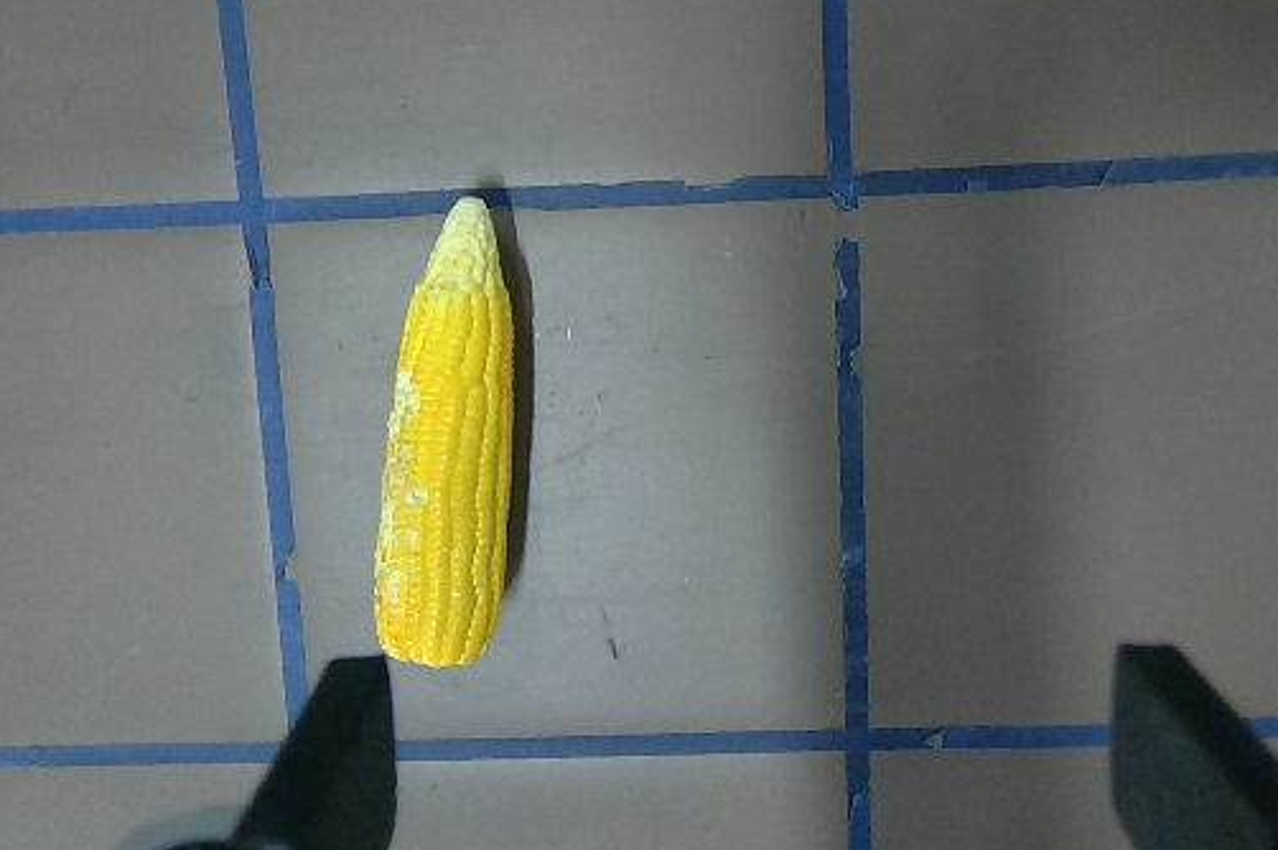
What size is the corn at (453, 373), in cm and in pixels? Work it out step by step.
Physical size ≈ 18.0 cm
Edges: (433, 665), (466, 198)
Size in the image = sqrt((466 - 433)^2 + (665 - 198)^2) = 468 px
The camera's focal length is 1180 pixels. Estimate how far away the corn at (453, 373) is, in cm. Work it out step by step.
Depth = focal length * physical size / size in the image = 1180 * 18.0 / 468 = 45.4 cm
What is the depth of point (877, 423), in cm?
48.3
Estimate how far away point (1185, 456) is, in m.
0.48
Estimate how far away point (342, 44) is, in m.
0.47
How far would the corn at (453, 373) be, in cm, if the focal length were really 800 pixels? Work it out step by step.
Depth = focal length * physical size / size in the image = 800 * 18.0 / 468 = 30.8 cm
